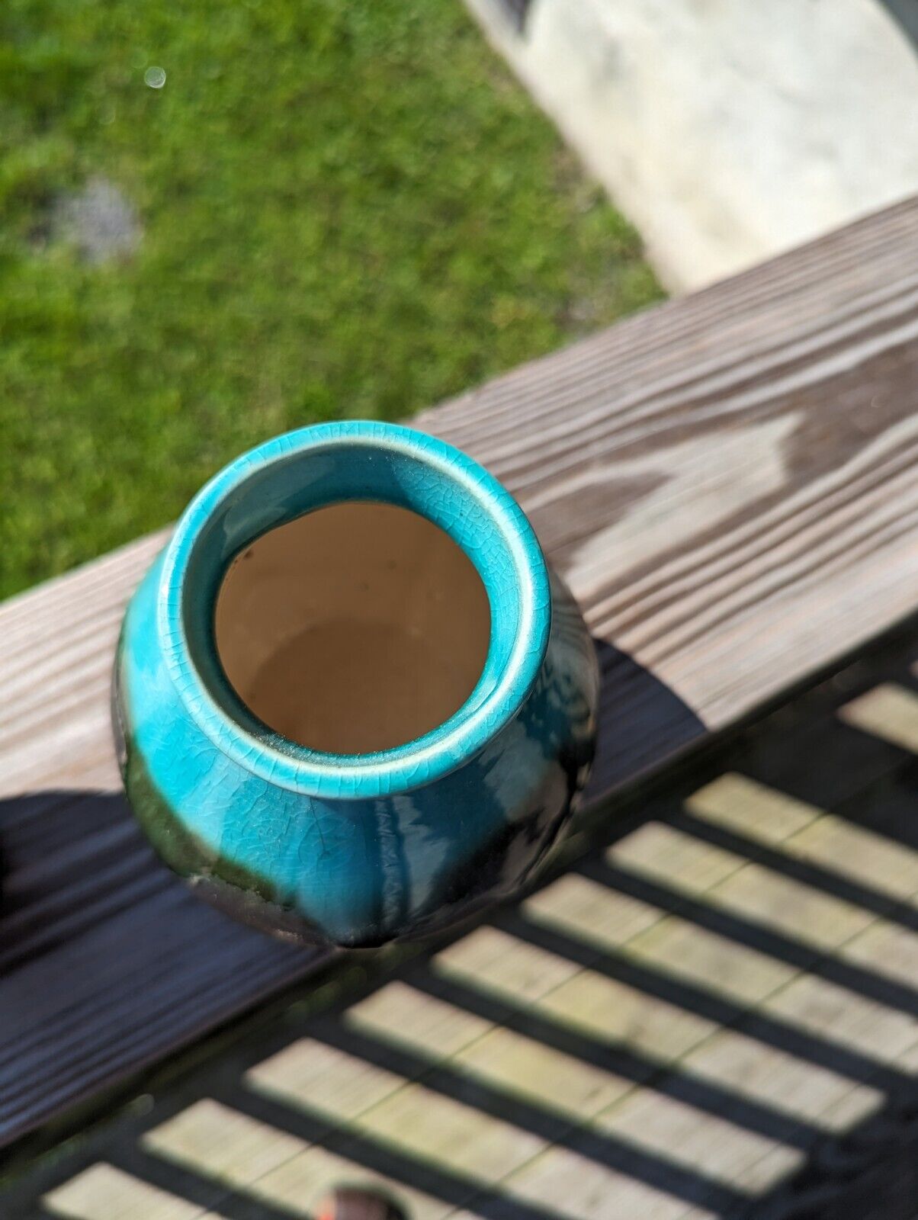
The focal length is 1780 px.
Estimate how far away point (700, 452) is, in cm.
54.3
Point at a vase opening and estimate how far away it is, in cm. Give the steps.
Position in the image: (354, 627)
Opposite edges: (215, 634), (489, 620)
Span in pixels = sqrt((489 - 215)^2 + (634 - 620)^2) = 274 px
Physical span ≈ 7.0 cm
Distance from the camera = focal length * physical span / span in pixels = 1780 * 7.0 / 274 = 45.5 cm
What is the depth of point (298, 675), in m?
0.468
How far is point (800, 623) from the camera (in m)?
0.528
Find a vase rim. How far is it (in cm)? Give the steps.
Position in the image: (499, 589)
Opposite edges: (190, 713), (531, 530)
Span in pixels = sqrt((531 - 190)^2 + (713 - 530)^2) = 387 px
Physical span ≈ 8.0 cm
Distance from the camera = focal length * physical span / span in pixels = 1780 * 8.0 / 387 = 36.8 cm
